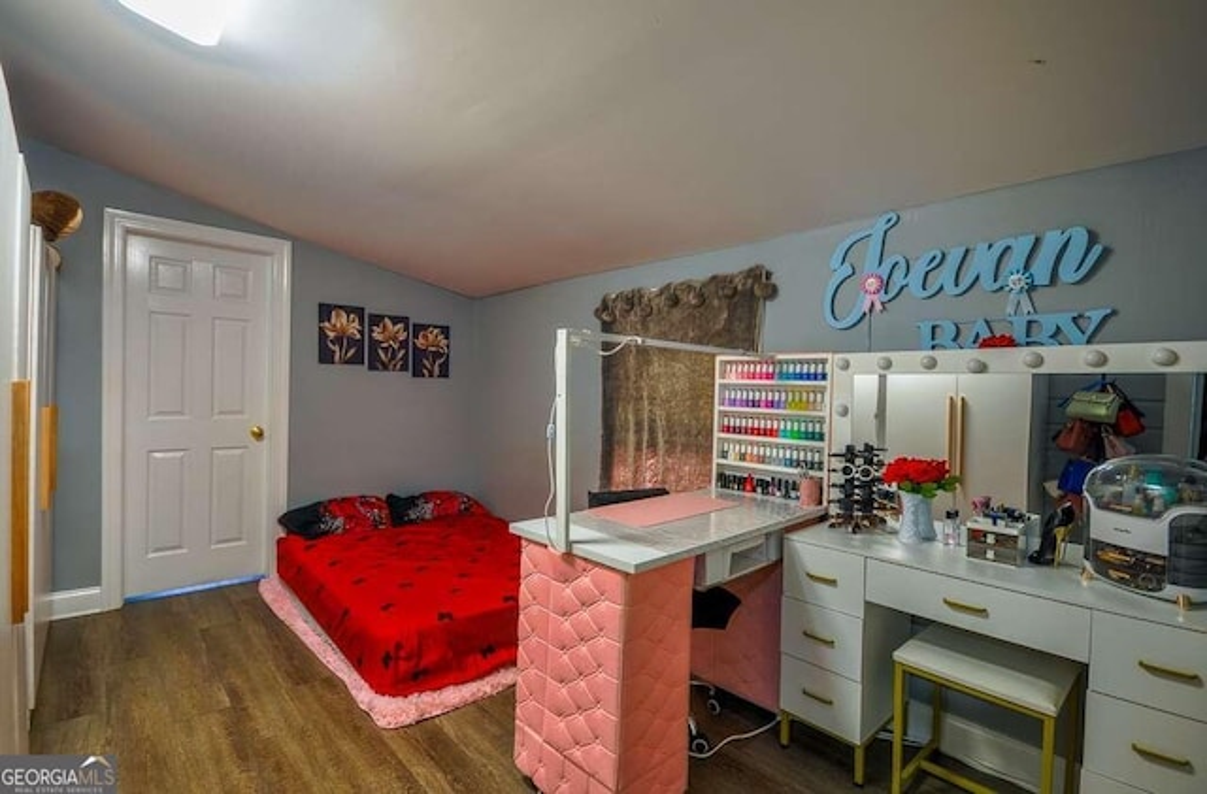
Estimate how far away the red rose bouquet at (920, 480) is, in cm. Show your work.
Edges: (882, 474), (959, 480)
Actual span ~ 26.4 cm
Span in pixels = sqrt((959 - 882)**2 + (480 - 474)**2) = 77 px
Focal length ~ 560 px
Distance from the camera = focal length * actual span / span in pixels = 560 * 26.4 / 77 = 192.0 cm
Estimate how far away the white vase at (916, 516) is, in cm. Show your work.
Edges: (916, 493), (916, 543)
Actual span ~ 17.0 cm
Span in pixels = 543 - 493 = 50 px
Distance from the camera = focal length * actual span / span in pixels = 560 * 17.0 / 50 = 190.4 cm
